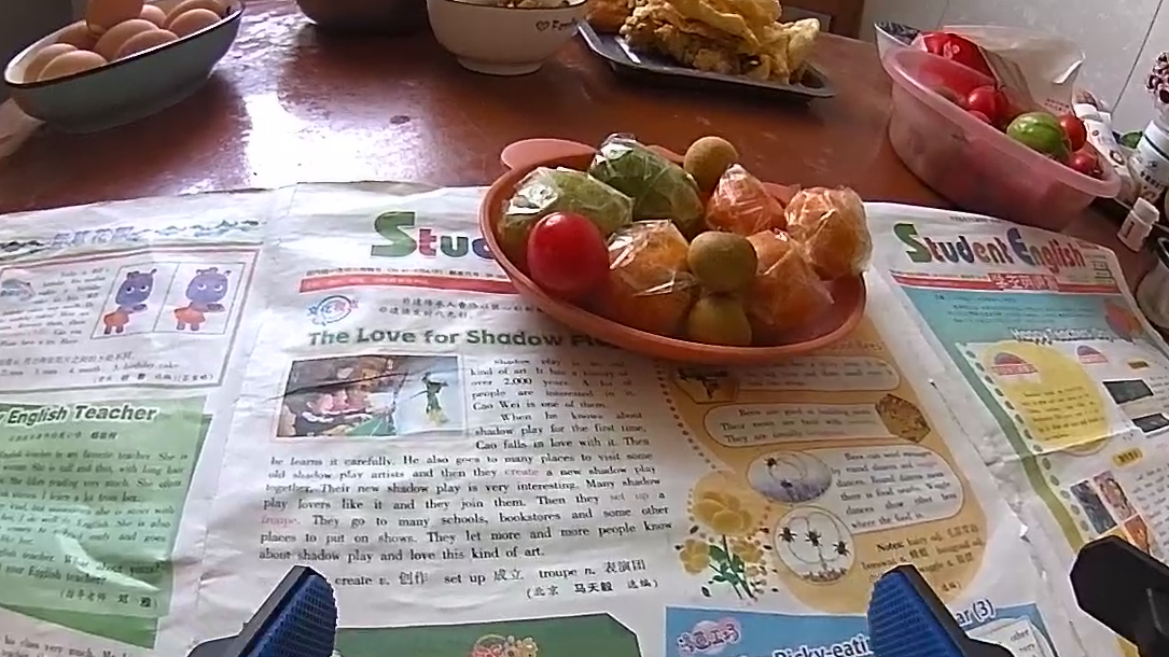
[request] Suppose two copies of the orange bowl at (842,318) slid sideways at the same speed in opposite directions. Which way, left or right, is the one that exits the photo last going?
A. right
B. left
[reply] B
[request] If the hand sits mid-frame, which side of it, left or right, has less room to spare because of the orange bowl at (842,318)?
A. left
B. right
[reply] B
